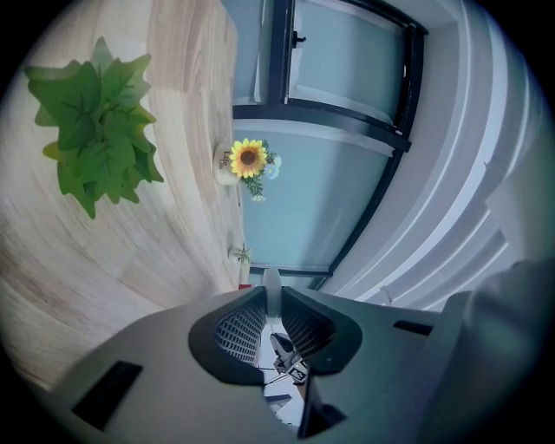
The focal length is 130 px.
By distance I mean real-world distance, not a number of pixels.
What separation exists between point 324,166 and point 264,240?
88.6cm

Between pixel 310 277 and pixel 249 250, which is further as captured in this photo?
pixel 310 277

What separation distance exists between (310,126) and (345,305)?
88.0 centimetres

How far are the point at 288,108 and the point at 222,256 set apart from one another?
750mm

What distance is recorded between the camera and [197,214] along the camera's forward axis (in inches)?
10.80

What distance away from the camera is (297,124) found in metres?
0.662

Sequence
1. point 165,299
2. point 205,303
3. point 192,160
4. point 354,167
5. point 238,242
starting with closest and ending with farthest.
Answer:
point 205,303 → point 165,299 → point 192,160 → point 238,242 → point 354,167

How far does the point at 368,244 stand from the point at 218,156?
1.251 m

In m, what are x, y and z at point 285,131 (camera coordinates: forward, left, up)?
(0.696, -0.068, 0.546)

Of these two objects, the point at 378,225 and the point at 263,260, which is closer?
the point at 378,225

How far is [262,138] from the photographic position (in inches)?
28.97

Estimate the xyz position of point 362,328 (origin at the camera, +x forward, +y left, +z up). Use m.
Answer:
(0.042, -0.038, -0.047)

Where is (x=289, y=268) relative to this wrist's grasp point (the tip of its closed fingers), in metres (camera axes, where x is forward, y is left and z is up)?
(1.512, -0.181, -0.545)

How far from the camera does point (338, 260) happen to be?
144.2 centimetres

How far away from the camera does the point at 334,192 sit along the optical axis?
3.113 ft

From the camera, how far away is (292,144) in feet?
2.469

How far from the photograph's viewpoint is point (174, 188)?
0.191 metres

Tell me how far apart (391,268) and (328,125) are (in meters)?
1.229

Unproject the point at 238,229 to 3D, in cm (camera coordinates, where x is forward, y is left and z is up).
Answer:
(64.0, 17.7, -3.7)

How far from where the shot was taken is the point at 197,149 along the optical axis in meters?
0.237

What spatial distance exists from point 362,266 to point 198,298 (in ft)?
4.211

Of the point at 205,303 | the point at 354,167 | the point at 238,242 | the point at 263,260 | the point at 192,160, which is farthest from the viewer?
the point at 263,260

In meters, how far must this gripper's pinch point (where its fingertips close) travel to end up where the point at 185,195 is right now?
0.238

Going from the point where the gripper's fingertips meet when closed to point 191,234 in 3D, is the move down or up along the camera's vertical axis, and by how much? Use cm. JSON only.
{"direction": "up", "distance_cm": 2.6}

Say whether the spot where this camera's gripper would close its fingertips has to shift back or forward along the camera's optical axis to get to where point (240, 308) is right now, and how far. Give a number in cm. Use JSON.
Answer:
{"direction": "back", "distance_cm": 4.1}

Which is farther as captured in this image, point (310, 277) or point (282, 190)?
point (310, 277)

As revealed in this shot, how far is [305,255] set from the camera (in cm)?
147.1
